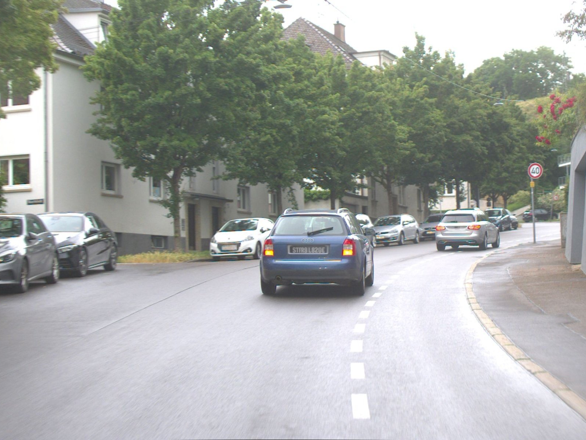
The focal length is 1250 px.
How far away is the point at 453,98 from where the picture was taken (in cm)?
7590

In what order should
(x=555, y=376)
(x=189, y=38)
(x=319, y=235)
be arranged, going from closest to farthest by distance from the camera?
(x=555, y=376), (x=319, y=235), (x=189, y=38)

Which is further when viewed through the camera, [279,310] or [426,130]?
[426,130]

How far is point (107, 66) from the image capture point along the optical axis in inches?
1684

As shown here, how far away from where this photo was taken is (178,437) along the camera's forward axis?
26.3 ft

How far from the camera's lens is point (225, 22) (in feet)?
142

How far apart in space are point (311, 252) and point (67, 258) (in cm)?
748

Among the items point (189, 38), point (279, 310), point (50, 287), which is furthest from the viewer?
point (189, 38)

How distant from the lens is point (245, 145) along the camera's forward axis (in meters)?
51.8

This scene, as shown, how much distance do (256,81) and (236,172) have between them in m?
10.0

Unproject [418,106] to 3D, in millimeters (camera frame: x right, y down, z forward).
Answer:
(6695, -6041, 67319)

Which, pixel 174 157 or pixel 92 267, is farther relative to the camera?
pixel 174 157

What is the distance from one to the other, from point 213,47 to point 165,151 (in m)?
3.85

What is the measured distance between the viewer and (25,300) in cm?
2017

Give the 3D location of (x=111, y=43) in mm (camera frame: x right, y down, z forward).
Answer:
(-6212, -5993, 42910)

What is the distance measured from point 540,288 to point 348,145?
35377 millimetres

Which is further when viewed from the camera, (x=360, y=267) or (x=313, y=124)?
(x=313, y=124)

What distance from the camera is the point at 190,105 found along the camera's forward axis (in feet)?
138

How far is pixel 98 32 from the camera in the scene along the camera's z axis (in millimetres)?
48479

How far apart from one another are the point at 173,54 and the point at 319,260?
22.8 metres

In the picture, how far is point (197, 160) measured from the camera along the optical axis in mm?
45728

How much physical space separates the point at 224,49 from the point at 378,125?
19303 mm

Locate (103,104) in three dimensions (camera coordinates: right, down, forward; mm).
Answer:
(-6972, -4225, 46173)
